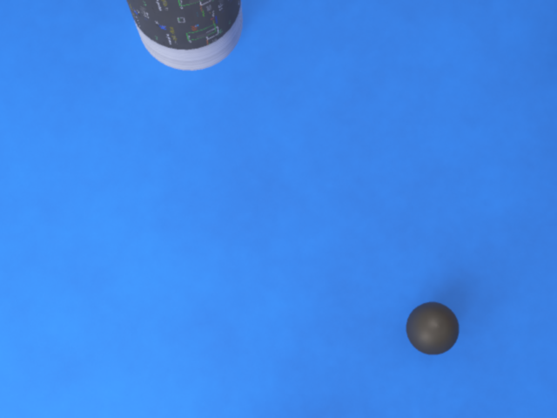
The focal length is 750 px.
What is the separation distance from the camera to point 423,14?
2.107ft

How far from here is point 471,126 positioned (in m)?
0.620

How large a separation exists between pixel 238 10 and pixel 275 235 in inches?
7.12

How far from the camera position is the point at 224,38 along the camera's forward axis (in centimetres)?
59.8

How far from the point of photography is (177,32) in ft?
1.838

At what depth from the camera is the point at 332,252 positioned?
0.595 metres

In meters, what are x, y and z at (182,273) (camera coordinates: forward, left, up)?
(0.591, 0.075, -0.050)

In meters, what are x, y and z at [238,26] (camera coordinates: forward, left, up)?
(0.613, 0.033, 0.149)

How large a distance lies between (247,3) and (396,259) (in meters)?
0.252

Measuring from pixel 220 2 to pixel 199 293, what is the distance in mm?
221

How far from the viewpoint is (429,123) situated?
620 millimetres

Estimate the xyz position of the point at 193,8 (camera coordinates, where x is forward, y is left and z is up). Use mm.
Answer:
(528, 59, 141)

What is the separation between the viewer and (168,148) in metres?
0.613

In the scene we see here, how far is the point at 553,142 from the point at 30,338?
0.448 metres

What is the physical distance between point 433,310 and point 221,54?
0.268 meters

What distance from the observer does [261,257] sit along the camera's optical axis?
0.594 metres

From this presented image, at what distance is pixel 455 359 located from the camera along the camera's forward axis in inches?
22.73

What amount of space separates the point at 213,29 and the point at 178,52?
0.040 meters
